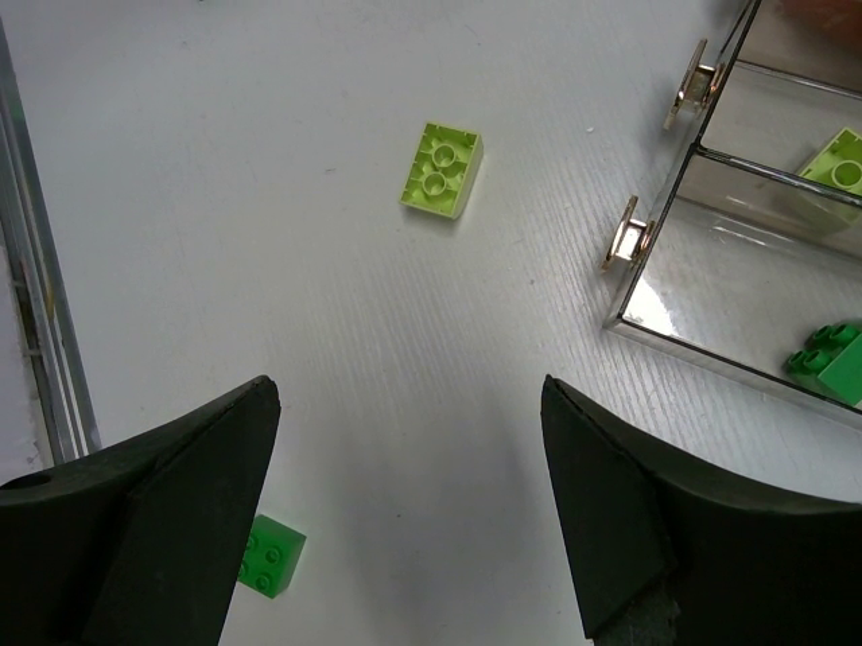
Prompt: Suppose you stand behind the camera facing the same way. Which shoulder, left or right, is the small green brick at pixel 274,548 closer to?
Response: left

Prompt: Suppose the frame gets spun around a half turn. Would the small green brick at pixel 274,548 then be to the right or left of the lime-green brick at pixel 445,168?
Response: right

